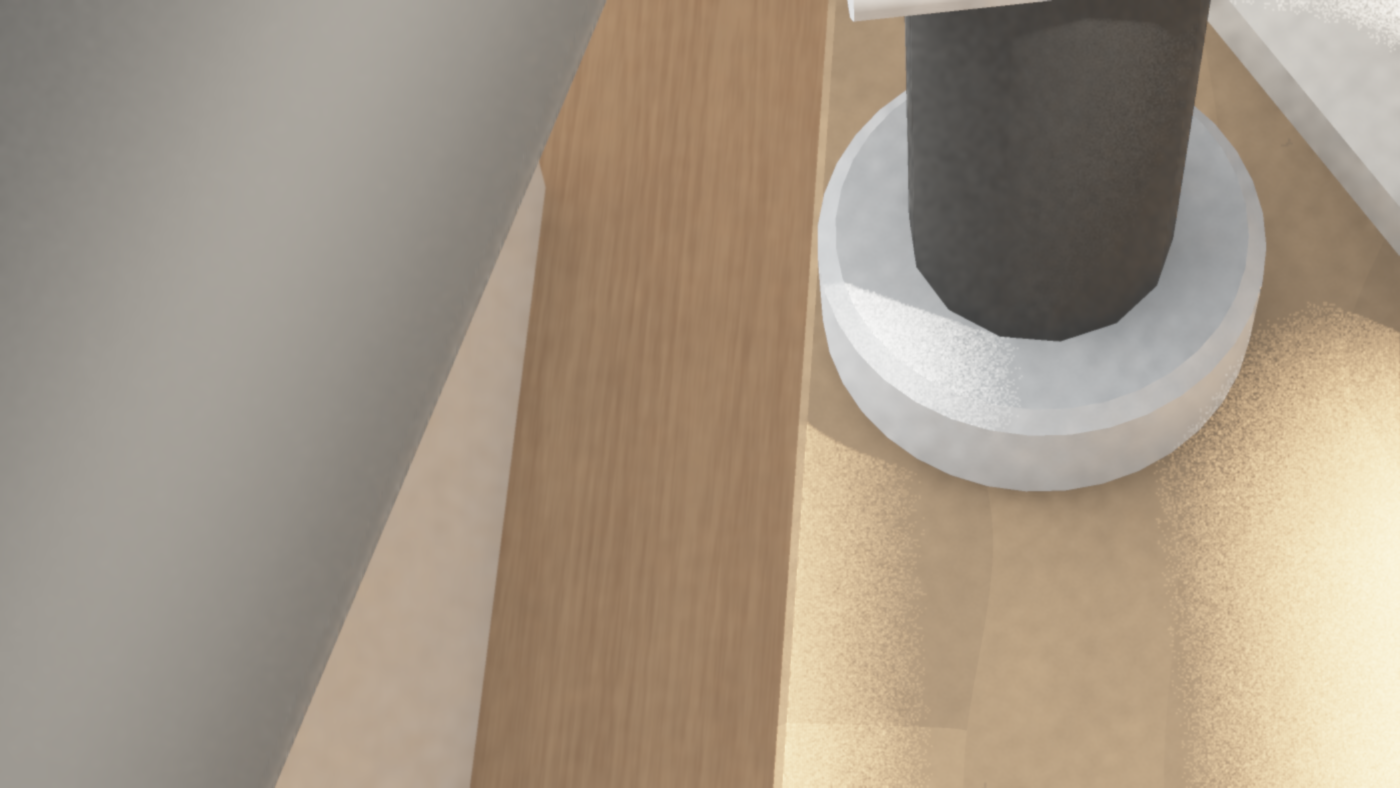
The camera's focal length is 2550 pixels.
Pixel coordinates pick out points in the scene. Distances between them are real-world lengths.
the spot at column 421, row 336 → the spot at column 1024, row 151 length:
27 centimetres.
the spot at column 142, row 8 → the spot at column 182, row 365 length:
3 centimetres.
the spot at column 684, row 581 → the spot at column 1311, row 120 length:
100 centimetres.
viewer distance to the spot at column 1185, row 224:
54 centimetres.
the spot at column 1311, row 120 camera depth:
58 centimetres.
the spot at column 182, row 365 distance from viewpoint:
20 centimetres.
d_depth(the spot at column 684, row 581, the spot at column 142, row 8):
135 centimetres.
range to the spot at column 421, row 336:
22 centimetres.
